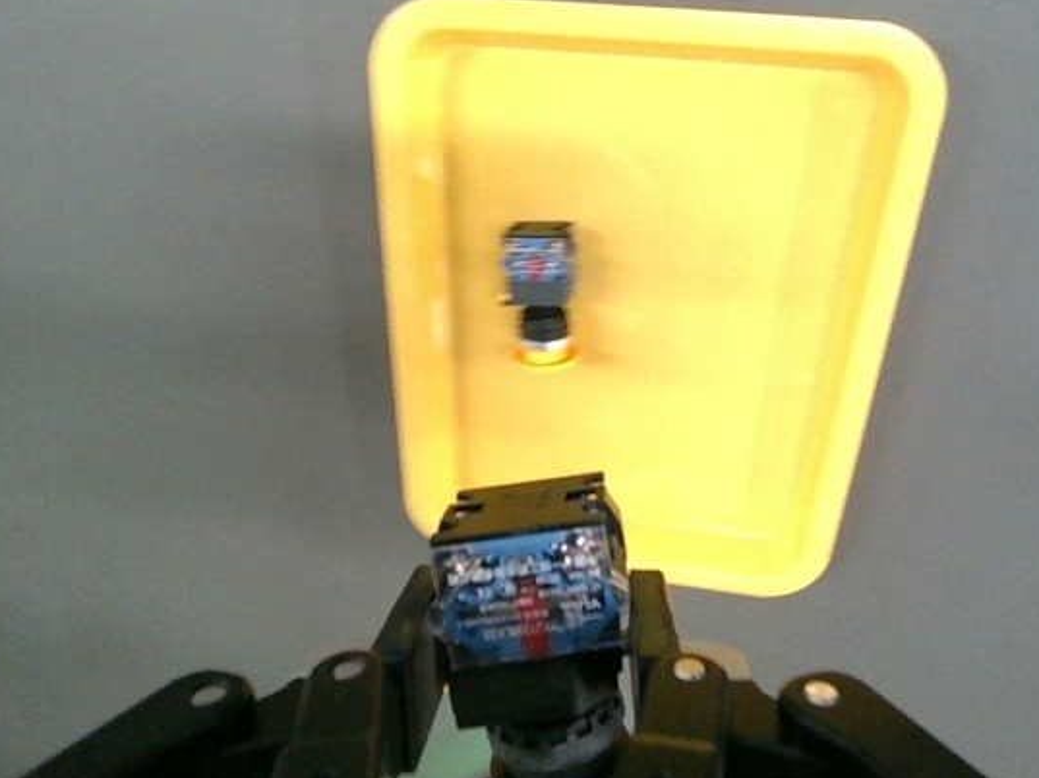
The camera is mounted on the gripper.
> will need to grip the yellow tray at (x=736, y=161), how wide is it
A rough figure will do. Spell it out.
Eleven inches.
